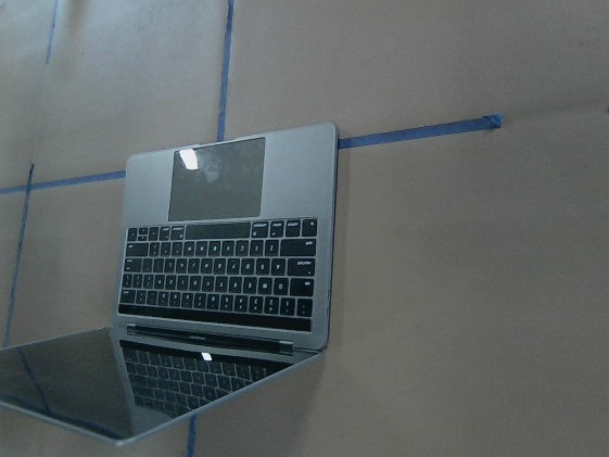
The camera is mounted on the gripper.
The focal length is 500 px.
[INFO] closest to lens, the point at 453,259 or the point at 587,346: The point at 587,346
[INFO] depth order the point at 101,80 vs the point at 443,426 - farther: The point at 101,80
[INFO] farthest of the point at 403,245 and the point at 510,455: The point at 403,245
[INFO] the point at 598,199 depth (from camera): 0.348 m
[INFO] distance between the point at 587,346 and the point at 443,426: 0.120 m
